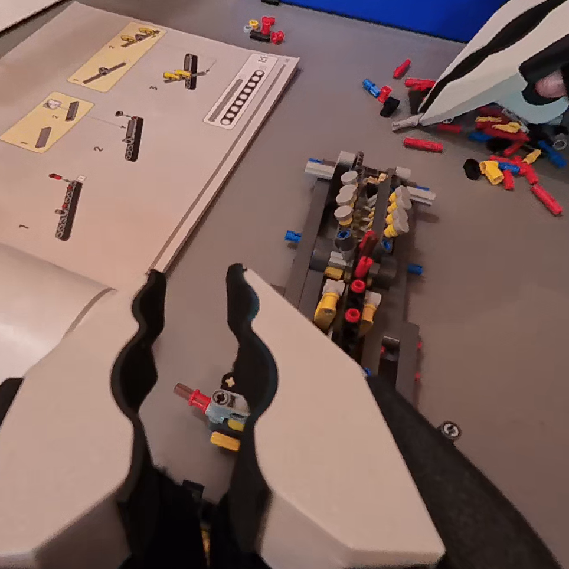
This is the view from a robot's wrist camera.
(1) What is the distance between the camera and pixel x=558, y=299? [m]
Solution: 0.274
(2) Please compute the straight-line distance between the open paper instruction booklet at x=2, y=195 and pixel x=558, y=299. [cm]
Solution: 29.9
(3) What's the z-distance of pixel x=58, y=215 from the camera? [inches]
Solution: 9.5
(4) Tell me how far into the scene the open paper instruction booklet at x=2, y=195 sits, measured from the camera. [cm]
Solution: 24.3
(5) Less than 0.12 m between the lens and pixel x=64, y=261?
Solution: No.
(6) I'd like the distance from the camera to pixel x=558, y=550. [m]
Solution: 0.190
